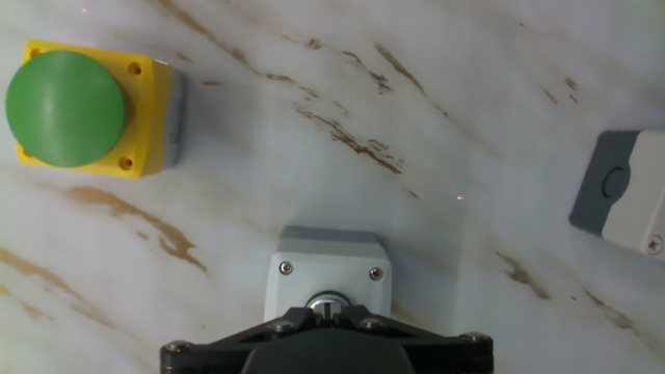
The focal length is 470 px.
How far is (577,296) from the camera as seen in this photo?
0.358m

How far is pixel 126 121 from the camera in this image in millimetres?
254

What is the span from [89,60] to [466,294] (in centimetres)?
29.0

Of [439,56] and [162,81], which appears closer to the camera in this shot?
[162,81]

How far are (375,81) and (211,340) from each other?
22.4 centimetres

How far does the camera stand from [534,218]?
350mm

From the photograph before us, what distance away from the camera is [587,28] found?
33.5 centimetres

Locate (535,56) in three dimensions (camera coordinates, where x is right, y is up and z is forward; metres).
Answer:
(0.142, 0.090, 0.336)

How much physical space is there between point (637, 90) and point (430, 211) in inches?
6.81

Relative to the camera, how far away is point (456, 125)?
33.9cm

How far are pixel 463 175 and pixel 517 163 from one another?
0.040 m

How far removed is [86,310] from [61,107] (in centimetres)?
17.1

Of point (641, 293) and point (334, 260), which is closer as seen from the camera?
point (334, 260)

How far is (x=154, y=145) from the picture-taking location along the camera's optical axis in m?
0.278

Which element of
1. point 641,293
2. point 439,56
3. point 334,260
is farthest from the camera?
point 641,293

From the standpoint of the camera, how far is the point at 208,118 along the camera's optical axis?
0.331 metres

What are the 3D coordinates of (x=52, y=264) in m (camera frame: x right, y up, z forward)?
(-0.202, -0.058, 0.337)

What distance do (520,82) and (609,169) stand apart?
0.277 ft

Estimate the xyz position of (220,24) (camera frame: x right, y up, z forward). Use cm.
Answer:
(-7.9, 10.9, 32.4)

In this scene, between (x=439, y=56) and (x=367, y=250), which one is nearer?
(x=367, y=250)

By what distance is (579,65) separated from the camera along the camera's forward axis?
0.338m

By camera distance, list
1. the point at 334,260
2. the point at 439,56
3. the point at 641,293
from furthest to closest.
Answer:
the point at 641,293, the point at 439,56, the point at 334,260

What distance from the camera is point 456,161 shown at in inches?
13.47
